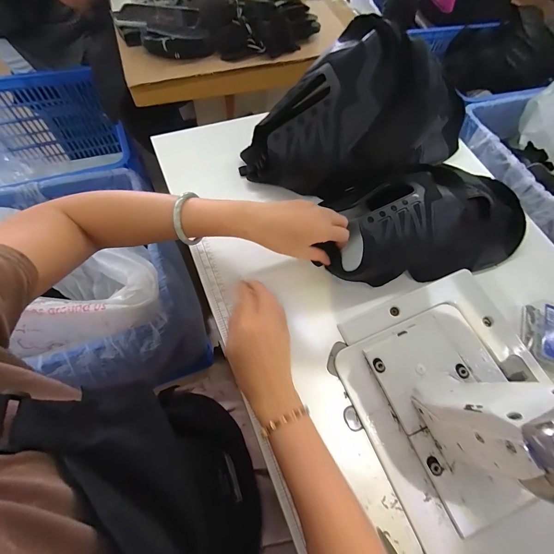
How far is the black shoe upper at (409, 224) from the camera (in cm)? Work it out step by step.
Edges: (318, 246), (519, 203)
True size ≈ 29.5 cm
Size in the image = √((519 - 318)² + (246 - 203)²) = 206 px
Focal length ≈ 290 px
Distance = focal length · true size / size in the image = 290 · 29.5 / 206 = 41.5 cm
